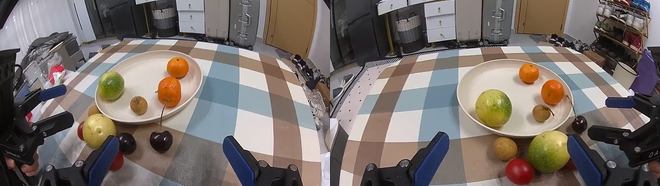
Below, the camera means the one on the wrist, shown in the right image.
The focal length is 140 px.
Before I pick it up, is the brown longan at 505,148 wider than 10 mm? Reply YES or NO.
YES.
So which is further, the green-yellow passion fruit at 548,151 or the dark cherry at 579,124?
dark cherry
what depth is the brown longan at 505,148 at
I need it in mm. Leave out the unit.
172
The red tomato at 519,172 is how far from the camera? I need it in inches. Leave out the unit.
6
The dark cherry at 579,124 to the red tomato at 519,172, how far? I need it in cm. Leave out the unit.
14
